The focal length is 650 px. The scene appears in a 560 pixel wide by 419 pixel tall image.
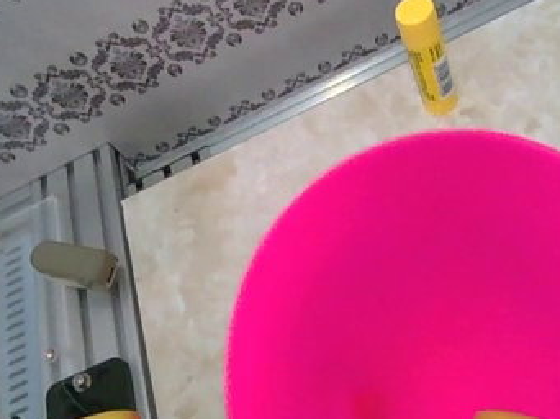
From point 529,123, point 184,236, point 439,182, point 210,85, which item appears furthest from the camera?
point 210,85

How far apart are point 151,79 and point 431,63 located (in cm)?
25.5

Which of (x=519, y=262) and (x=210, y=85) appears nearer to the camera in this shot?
(x=519, y=262)

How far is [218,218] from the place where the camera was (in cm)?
53.0

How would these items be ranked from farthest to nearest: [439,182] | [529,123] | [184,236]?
[184,236] > [529,123] > [439,182]

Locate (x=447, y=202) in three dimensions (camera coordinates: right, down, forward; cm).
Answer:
(3.3, -0.1, 12.6)

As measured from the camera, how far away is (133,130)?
0.617 metres

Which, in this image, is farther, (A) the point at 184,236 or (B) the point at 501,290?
(A) the point at 184,236

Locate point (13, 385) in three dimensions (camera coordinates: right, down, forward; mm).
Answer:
(-215, 142, 529)

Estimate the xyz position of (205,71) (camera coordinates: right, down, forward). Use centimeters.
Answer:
(-6.7, -12.5, 58.3)

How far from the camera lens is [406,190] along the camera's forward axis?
125 mm

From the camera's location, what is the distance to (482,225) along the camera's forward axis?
5.01 inches

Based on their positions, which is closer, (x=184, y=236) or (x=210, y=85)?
(x=184, y=236)

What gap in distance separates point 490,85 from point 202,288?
273 mm

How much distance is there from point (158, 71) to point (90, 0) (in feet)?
0.295

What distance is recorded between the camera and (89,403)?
480 mm

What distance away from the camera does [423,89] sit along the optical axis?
47.6cm

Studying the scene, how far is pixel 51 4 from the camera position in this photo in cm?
49.0

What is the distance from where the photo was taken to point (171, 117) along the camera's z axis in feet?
2.028

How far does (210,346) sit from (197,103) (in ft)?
0.801

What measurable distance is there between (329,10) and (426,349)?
47.3 centimetres

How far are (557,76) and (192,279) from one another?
319 mm

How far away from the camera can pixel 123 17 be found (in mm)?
515
